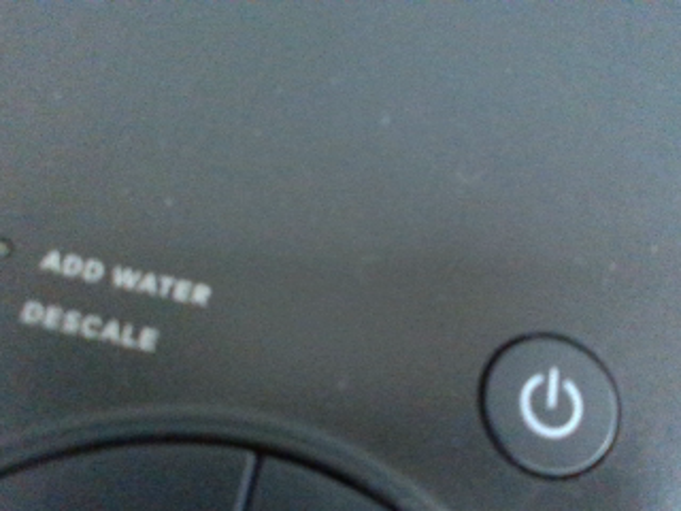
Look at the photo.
Query: Is the spot at (x=203, y=222) less than 4 cm out from the lens? (Y/N)
Result: N
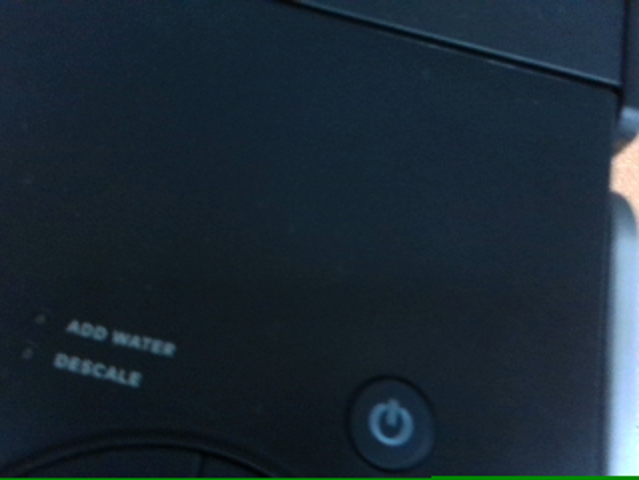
Query: Is the spot at (x=434, y=265) less than 6 cm out from the lens? (Y/N)
Result: N
